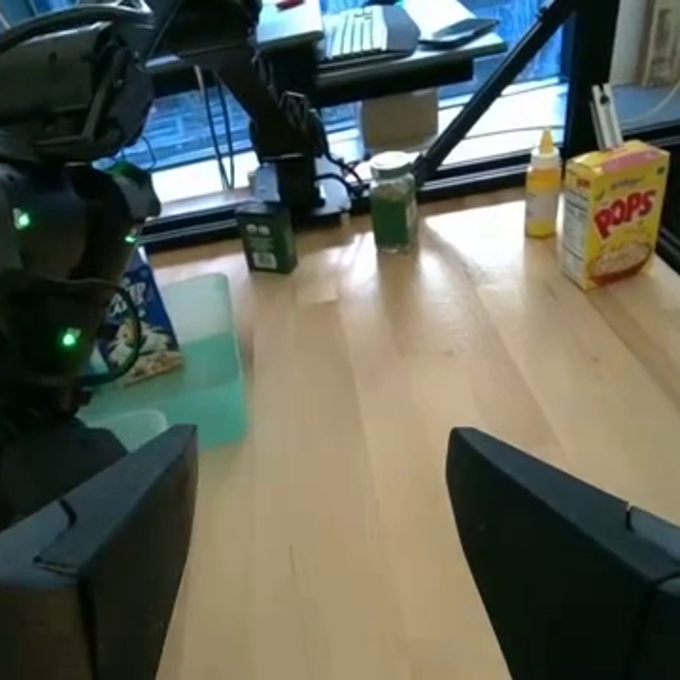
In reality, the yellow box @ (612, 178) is 82 mm wide.
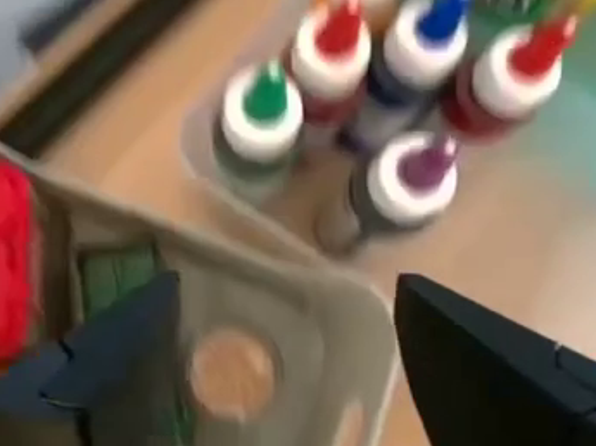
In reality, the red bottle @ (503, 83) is 28 mm wide.
